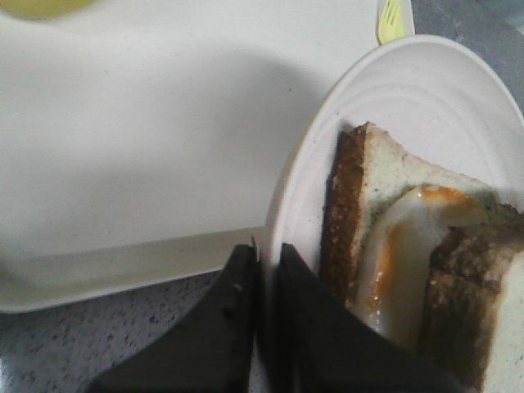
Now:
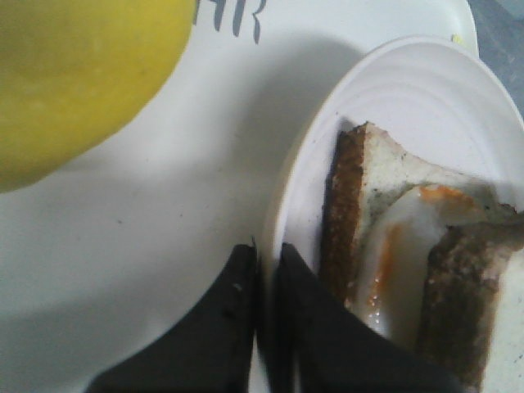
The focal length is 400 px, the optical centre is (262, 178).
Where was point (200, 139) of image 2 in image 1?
[158, 36]
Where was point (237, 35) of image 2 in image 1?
out of view
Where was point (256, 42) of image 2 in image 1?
out of view
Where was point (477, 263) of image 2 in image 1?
moved
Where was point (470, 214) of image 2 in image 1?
moved
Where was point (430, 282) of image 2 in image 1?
moved
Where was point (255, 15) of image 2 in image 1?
out of view
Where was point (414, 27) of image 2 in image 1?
out of view
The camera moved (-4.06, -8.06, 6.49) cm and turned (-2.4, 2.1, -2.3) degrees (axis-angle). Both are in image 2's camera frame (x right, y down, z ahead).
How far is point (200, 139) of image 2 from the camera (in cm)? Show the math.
Same point in image 1: (158, 36)
Lens distortion: small
With the camera's turn undone = (158, 36) rotated by (2.4, -2.1, 2.3) degrees = (147, 11)
Parallax in y = 11 − 139 = -128 px
Pixels from centre = 11 − 178 = -167 px
Depth = (focal length × move down − pixels from centre × move ahead) ÷ parallax = (400 × (-8.06) − (-167) × 6.49) ÷ (-128) = (-3224 − (-1083.83)) ÷ (-128) = -2140.17 ÷ (-128) = 16.7 cm
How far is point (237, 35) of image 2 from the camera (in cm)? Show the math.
Same point in image 1: out of view, so can't triangulate
Depth ≈ 18.8 cm
